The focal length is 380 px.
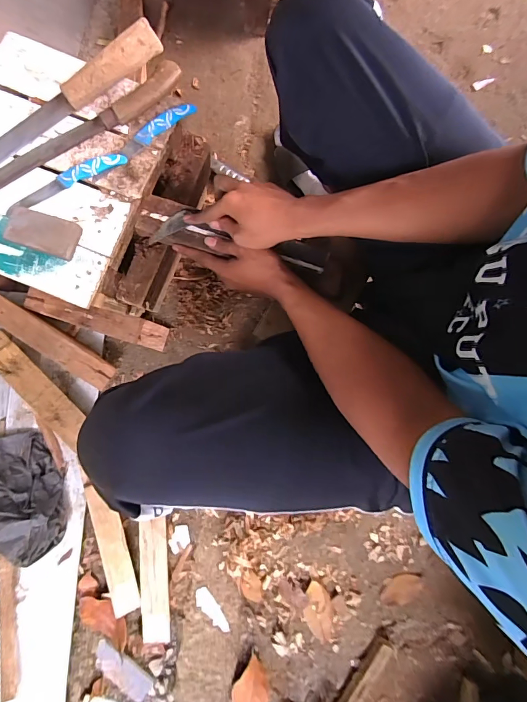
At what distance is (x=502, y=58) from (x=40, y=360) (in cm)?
140.0

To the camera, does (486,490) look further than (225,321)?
No

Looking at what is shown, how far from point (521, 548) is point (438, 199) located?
1.027 ft

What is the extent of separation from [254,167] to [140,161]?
1.433ft

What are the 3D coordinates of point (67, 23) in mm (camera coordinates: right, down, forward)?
(-482, -808, 763)

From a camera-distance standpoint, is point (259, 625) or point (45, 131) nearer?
point (45, 131)

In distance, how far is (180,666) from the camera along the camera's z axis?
2.807ft

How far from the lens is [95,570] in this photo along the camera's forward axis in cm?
82.9

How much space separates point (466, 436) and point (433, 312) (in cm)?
18.3

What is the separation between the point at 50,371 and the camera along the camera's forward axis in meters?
0.80

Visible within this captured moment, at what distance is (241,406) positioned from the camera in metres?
0.37

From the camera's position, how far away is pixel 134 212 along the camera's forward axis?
1.636 feet

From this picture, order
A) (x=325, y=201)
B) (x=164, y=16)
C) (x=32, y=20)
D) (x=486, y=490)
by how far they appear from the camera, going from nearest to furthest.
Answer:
(x=486, y=490) < (x=325, y=201) < (x=32, y=20) < (x=164, y=16)

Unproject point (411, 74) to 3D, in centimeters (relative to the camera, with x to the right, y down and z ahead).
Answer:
(16.5, -31.4, 40.6)

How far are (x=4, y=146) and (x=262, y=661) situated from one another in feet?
3.45

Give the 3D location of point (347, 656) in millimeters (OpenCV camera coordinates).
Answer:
(153, 591, 915)

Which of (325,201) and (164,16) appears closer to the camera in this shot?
(325,201)

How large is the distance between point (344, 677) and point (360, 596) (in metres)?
0.16

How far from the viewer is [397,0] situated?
96.6 cm

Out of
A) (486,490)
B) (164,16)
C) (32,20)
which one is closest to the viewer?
(486,490)

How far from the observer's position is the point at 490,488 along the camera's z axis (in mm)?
255

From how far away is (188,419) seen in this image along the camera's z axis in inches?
13.60

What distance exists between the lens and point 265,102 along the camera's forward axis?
2.871 feet
